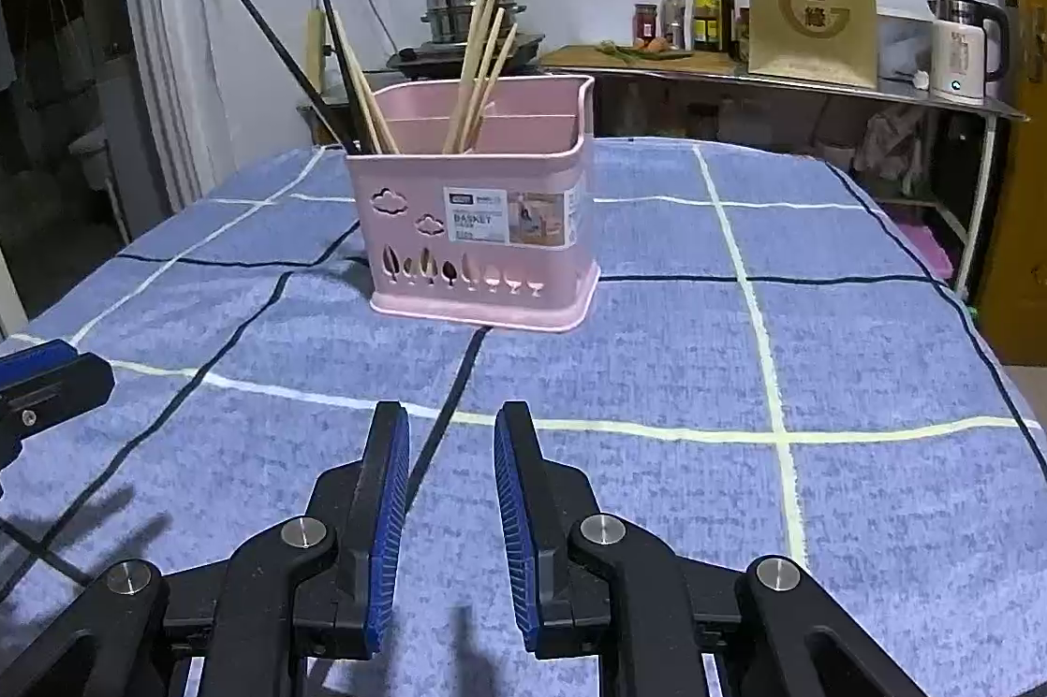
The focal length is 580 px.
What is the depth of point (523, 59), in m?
1.379
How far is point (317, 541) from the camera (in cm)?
7.6
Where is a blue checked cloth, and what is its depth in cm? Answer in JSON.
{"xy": [770, 381], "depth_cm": 26.9}
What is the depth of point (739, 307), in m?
0.334
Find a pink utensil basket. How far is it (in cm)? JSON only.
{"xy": [479, 237], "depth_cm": 33.9}
